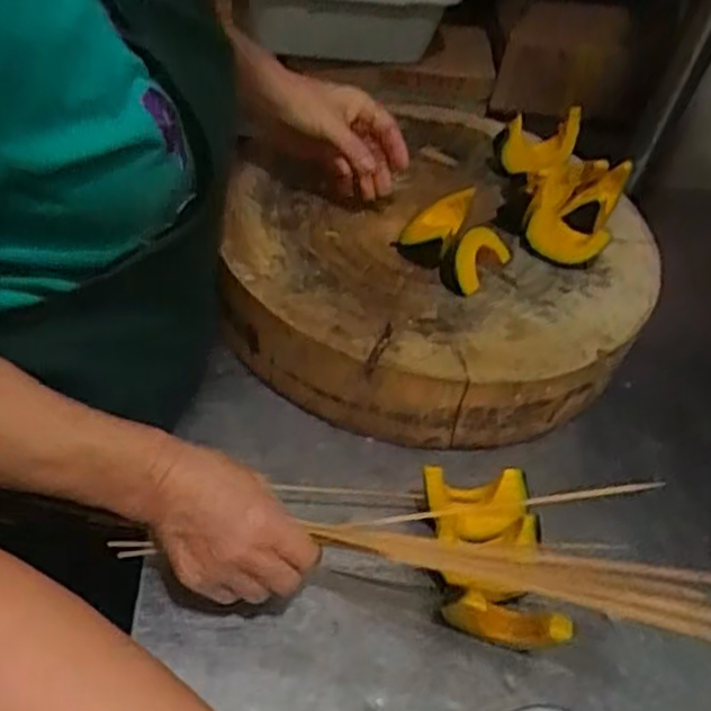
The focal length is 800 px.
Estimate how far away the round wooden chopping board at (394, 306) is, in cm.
73.5
